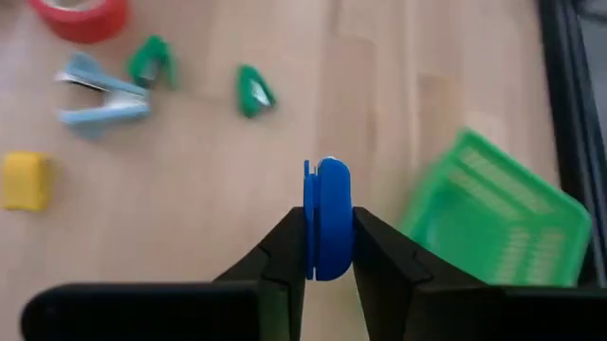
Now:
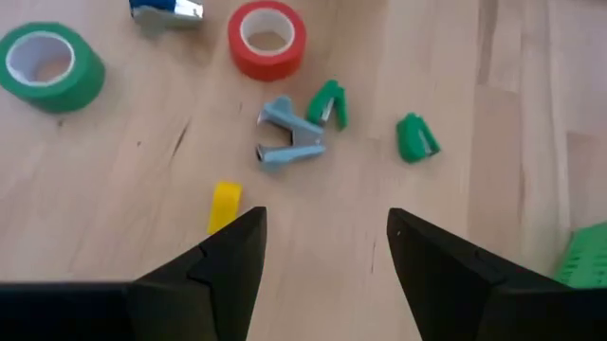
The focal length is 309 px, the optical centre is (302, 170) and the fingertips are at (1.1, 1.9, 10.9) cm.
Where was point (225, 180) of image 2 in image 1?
[23, 151]
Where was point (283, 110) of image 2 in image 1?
[87, 68]
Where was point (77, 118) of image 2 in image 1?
out of view
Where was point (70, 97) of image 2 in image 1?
out of view
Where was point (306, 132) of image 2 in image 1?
[120, 91]
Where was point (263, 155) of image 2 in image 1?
[62, 118]
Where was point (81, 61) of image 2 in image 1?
out of view
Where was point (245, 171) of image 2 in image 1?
[58, 140]
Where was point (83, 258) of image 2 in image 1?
out of view
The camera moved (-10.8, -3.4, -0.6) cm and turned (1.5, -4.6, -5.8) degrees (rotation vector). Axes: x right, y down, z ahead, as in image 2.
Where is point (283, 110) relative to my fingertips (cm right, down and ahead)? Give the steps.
Match in image 1: (87, 68)
Lens distortion: small
Corrected for the turn = (87, 68) rotated by (-1.5, 4.6, 5.8) degrees = (134, 63)
Disparity in x = 134 - 283 = -149 px
Pixels from centre = 134 - 302 = -168 px
Depth = (focal length × move right - pixels from centre × move ahead) / disparity = (309 × (-10.8) - (-168) × (-0.6)) / (-149) = (-3337.2 - 100.8) / (-149) = -3438 / (-149) = 23.1 cm
Right of the camera = (x - centre x) × depth / focal length = (283 - 302) × 23.1 / 309 = -1.4 cm
Down from the camera = (y - centre y) × depth / focal length = (110 - 170) × 23.1 / 309 = -4.5 cm
Offset = (right, down, depth) - fingertips = (-1.4, -4.5, 23.1) - (1.1, 1.9, 10.9) = (-2.5, -6.4, 12.2) cm
Would closing now pinch that exact spot? no
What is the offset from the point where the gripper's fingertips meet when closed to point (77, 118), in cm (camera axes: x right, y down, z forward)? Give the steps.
Match in image 1: out of view, so can't triangulate
Depth by eye ≈ 23.0 cm
Right of the camera ≈ -16.9 cm
Down from the camera ≈ -3.9 cm
Offset = (right, down, depth) - fingertips = (-16.9, -3.9, 23.0) - (1.1, 1.9, 10.9) = (-18.0, -5.8, 12.1) cm
Would closing now pinch that exact spot? no
